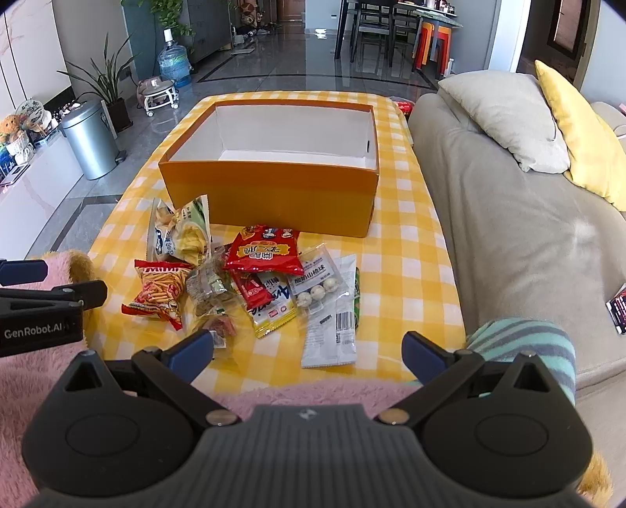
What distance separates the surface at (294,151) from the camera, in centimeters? 53.2 centimeters
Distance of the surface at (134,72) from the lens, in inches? 68.1 inches
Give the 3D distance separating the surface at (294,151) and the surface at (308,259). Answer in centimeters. 27.2 centimeters
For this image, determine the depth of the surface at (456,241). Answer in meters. 0.576 meters
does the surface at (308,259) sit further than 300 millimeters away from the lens Yes
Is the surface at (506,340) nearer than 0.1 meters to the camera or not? No
